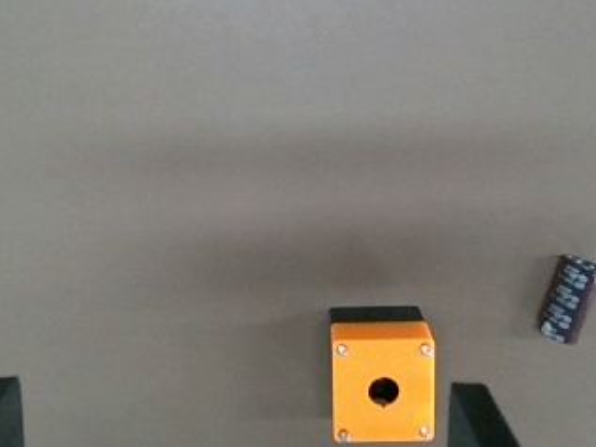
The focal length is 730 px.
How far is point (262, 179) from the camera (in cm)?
55.3
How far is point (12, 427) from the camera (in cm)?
14.8
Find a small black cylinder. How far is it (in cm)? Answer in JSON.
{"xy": [572, 299], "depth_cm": 53.8}
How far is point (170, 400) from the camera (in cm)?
58.3
